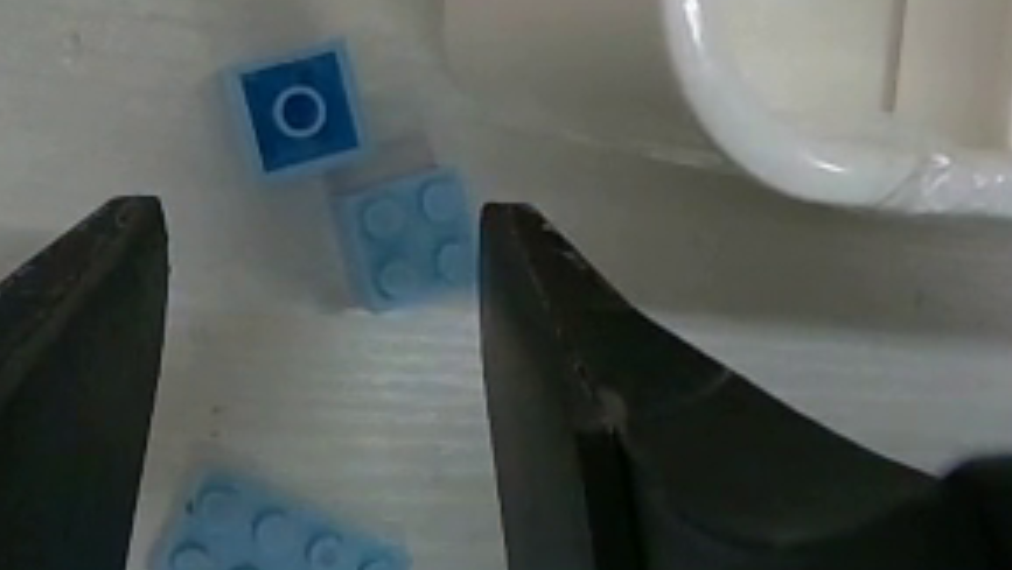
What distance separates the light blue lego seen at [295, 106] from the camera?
0.177 m
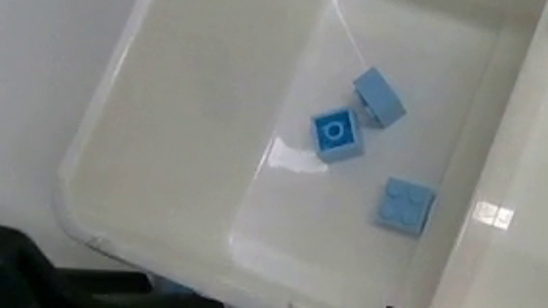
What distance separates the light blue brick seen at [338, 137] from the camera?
0.275 m
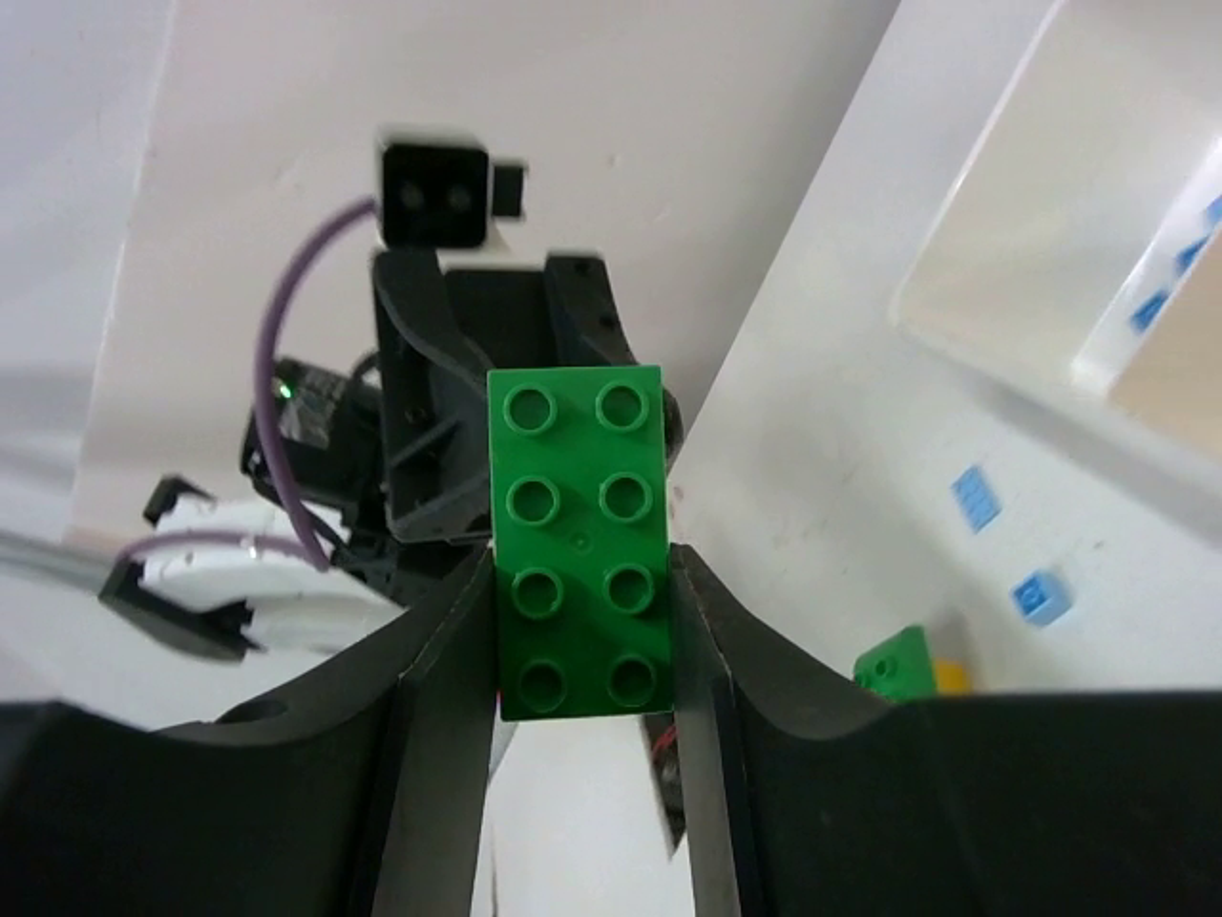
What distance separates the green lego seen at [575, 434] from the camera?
0.134 m
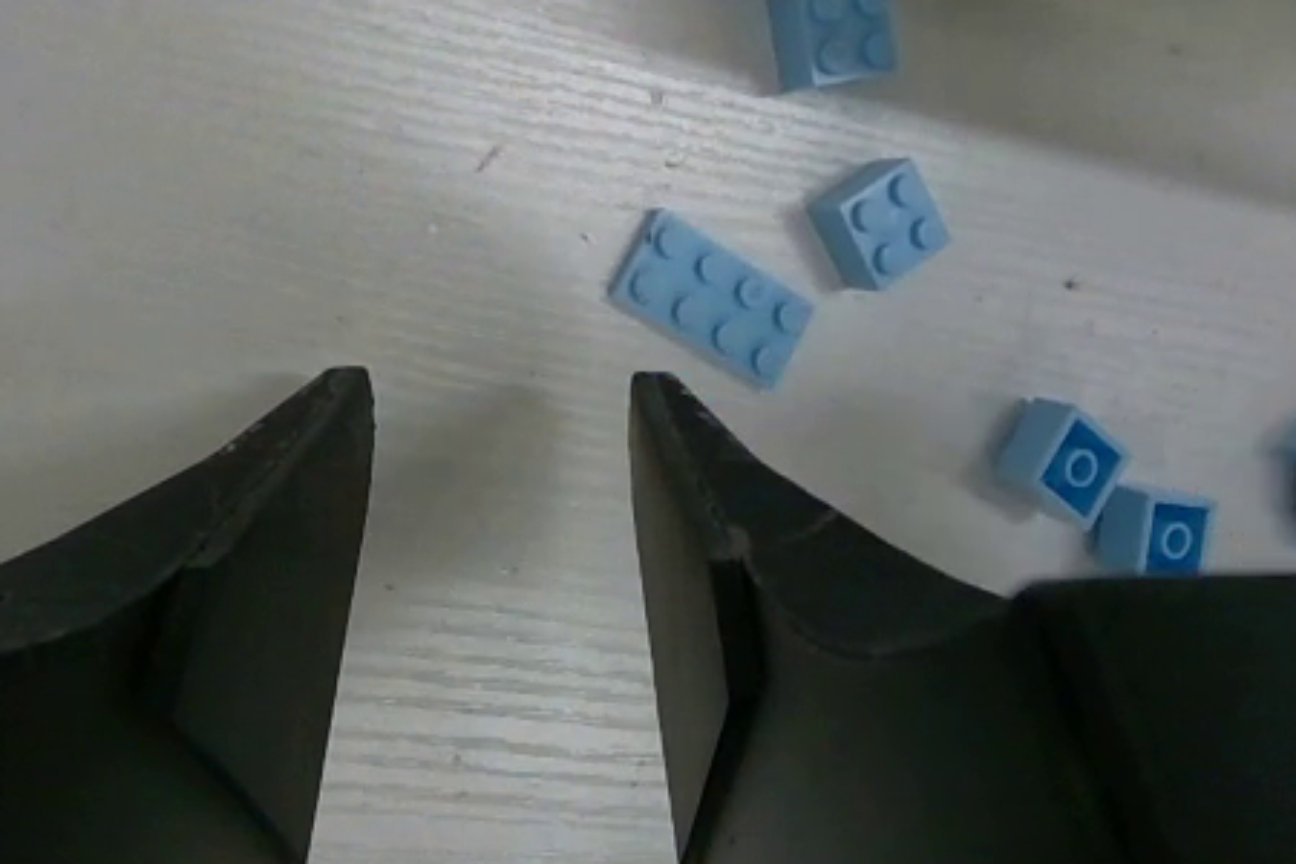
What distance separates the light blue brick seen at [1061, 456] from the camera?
0.191 m
